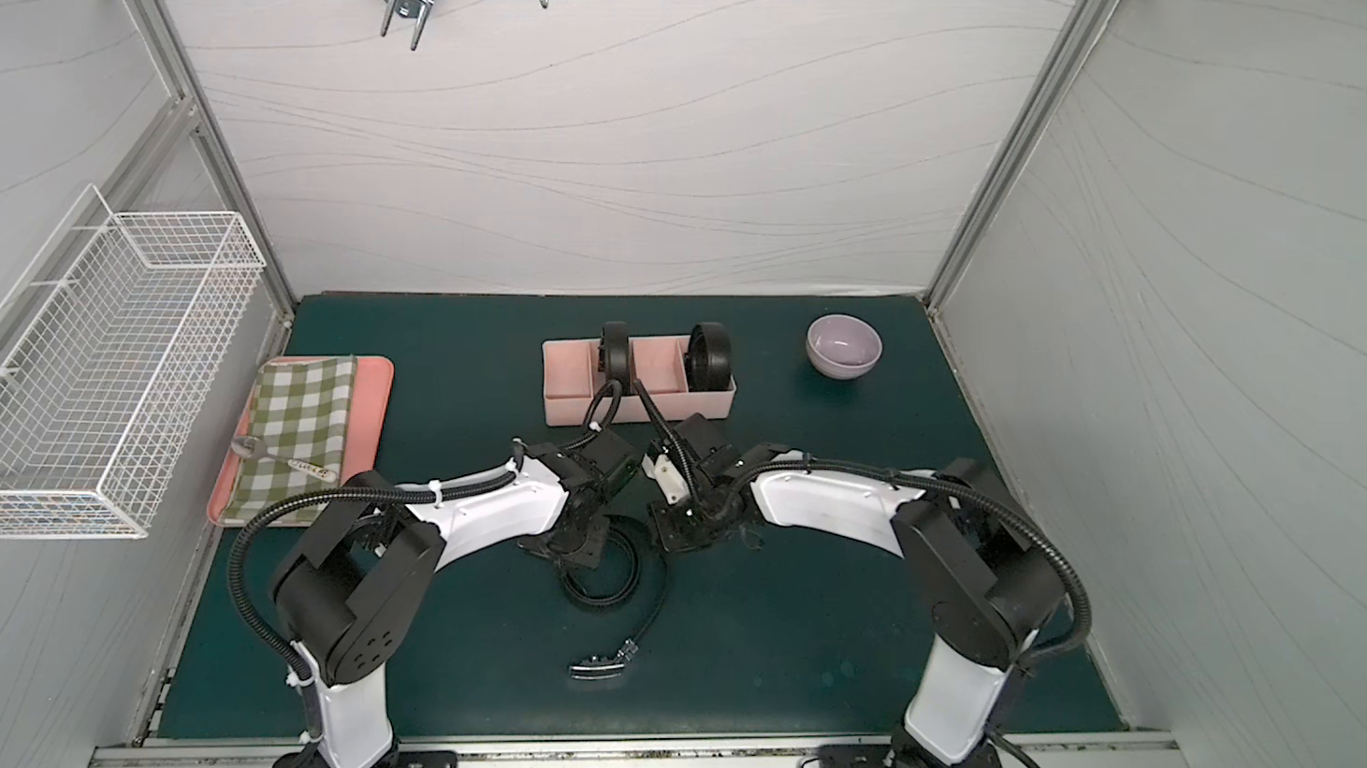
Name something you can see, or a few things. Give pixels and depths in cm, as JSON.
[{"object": "black leather belt", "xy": [613, 356], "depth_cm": 98.5}, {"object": "white cartoon handle spoon", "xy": [248, 446], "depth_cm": 100.1}, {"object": "purple small bowl", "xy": [838, 346], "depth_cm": 113.8}]
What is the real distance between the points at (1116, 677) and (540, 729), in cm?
74.2
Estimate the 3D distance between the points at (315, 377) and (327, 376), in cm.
1.9
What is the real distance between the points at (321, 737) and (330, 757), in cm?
4.2
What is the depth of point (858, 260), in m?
1.21
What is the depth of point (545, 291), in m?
1.25
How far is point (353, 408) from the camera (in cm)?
107.8
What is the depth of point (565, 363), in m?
1.12
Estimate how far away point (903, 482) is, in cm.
54.9
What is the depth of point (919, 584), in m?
0.52
